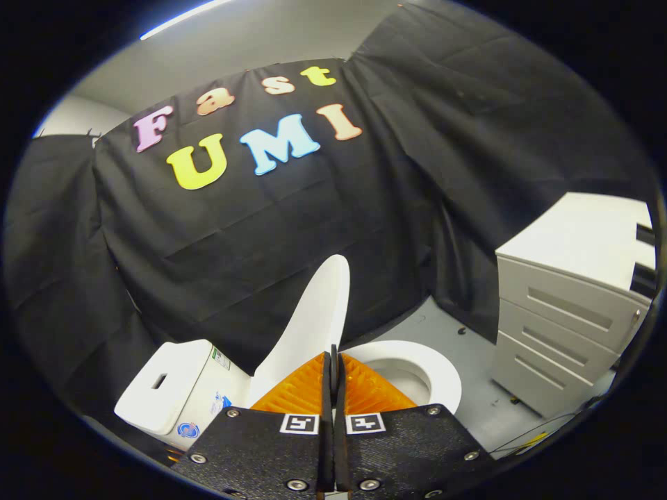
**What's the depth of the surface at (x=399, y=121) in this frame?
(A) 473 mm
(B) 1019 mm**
B

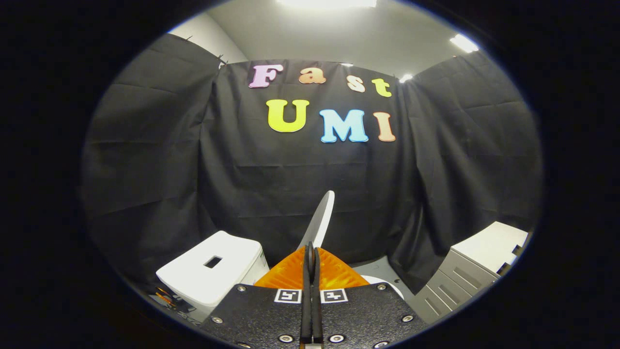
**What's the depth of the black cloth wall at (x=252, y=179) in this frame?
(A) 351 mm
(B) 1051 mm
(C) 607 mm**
B

